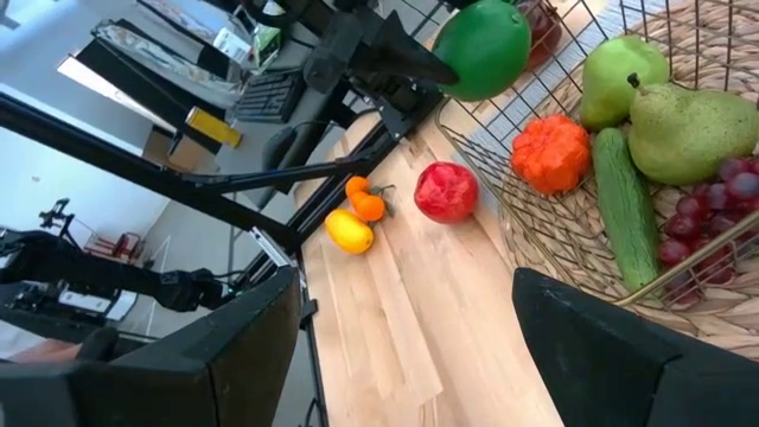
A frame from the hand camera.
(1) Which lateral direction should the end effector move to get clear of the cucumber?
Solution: left
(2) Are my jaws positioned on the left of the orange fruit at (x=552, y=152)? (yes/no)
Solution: yes
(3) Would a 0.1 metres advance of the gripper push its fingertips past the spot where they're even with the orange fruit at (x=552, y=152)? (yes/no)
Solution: no
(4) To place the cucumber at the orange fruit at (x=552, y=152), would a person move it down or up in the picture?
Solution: up
